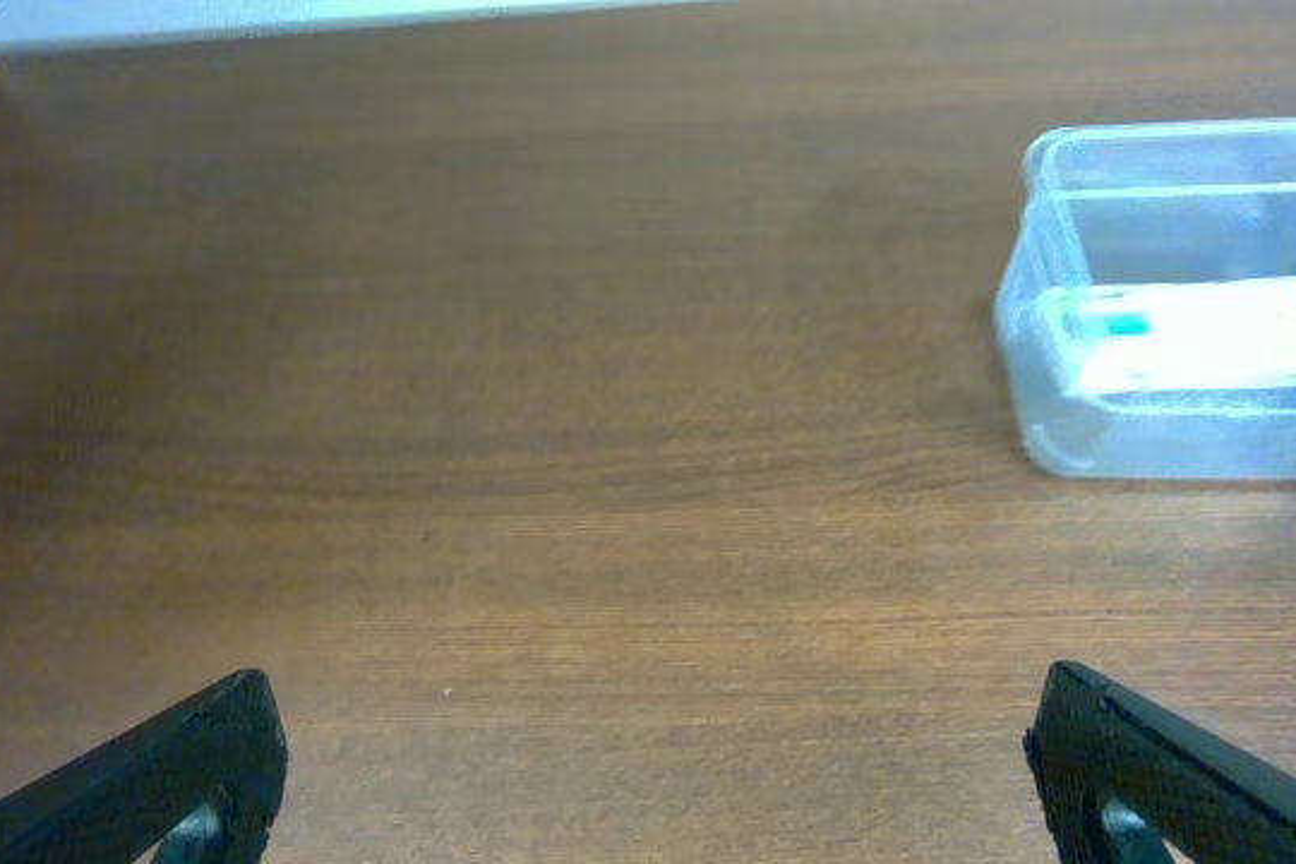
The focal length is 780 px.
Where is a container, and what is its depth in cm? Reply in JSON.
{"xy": [1225, 236], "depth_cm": 38.3}
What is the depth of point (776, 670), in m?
0.327
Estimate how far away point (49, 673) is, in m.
0.346
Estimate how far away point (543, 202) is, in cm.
48.0
